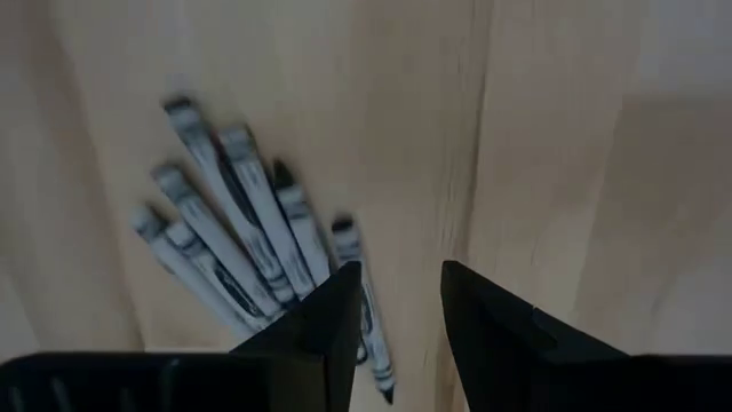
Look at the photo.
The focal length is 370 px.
Prompt: If this image were rotated 180 degrees, which side of the grey crayon located at x=189, y=125 would the gripper be on, left or right?
Response: left

Prompt: If each half of the frame held a separate inventory, which half's inventory, left or right, would contain the grey crayon located at x=189, y=125?
Response: left

Prompt: A gripper heading camera-right to come level with the grey-white crayon located at x=237, y=142 halts here. Which error is this, stopped short or overshot?
Response: overshot

